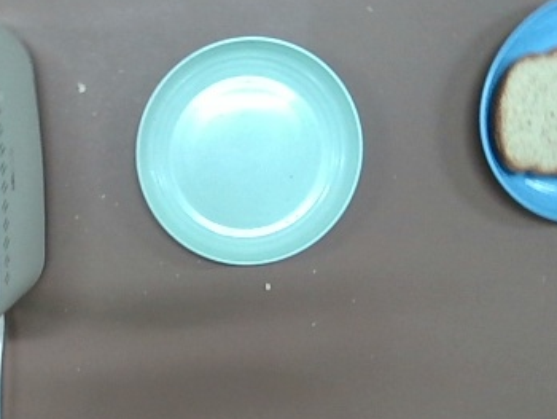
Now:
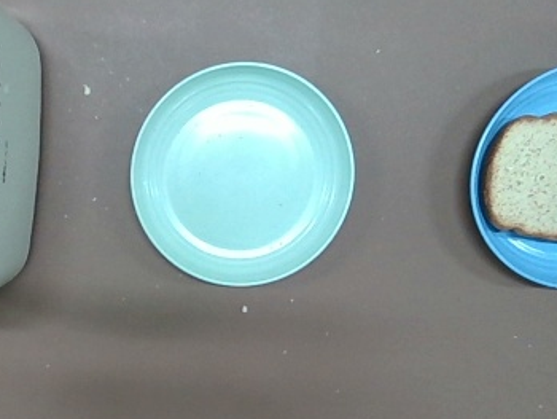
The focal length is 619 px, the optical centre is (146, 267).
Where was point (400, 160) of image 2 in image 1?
[405, 115]
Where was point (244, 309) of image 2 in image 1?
[267, 287]
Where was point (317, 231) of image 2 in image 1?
[331, 199]
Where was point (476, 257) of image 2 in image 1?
[495, 203]
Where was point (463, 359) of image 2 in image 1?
[494, 307]
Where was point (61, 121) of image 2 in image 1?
[59, 123]
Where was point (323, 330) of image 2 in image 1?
[350, 297]
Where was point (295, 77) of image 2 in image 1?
[289, 46]
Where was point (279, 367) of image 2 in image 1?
[309, 340]
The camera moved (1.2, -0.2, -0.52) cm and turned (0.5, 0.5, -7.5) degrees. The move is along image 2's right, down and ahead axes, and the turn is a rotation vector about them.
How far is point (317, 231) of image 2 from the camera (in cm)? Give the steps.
In image 1: (331, 199)
Lens distortion: small
Without the rotation = (331, 199) rotated by (-0.5, -0.5, 7.5) degrees = (332, 229)
Disparity in x = 332 - 317 = 15 px
Pixels from centre = 332 - 146 = 186 px
Depth = (focal length * move right - pixels from centre * move ahead) / disparity = (619 * 1.2 - 186 * (-0.52)) / 15 = (742.8 - (-96.72)) / 15 = 839.52 / 15 = 56.0 cm
